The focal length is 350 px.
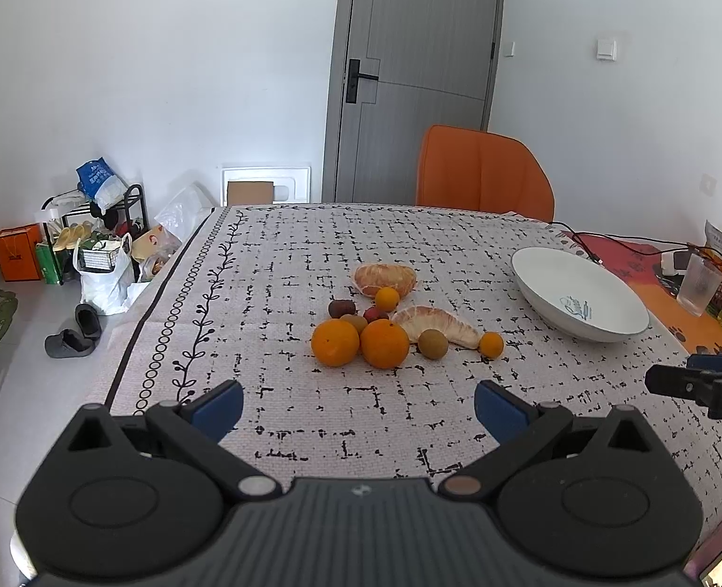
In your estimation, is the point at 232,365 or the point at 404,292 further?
the point at 404,292

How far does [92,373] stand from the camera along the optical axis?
109.4 cm

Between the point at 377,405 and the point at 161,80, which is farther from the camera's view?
the point at 161,80

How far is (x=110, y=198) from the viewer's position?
1.391 m

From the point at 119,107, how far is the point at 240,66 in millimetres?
697

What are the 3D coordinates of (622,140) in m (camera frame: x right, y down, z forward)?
(0.891, -0.527, 0.867)

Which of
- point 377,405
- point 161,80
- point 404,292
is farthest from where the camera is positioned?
point 161,80

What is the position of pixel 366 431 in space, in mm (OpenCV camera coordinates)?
(4, 96, 234)

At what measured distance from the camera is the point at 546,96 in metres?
1.213

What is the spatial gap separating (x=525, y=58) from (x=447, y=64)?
421 millimetres

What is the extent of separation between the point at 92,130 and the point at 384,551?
2181 millimetres

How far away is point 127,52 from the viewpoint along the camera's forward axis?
118.0 centimetres

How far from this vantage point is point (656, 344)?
347mm

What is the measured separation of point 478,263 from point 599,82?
1116mm

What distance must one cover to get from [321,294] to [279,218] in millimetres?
238

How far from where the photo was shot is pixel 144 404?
0.221m

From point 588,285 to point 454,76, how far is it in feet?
5.295

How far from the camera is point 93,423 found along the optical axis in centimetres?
6.8

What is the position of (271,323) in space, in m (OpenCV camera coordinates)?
(-0.084, 0.028, 0.323)

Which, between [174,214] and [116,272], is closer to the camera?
[116,272]

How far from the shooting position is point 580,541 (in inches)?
1.48

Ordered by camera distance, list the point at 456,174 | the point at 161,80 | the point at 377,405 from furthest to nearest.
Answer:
the point at 161,80 > the point at 456,174 > the point at 377,405

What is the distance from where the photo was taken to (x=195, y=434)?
0.073 meters
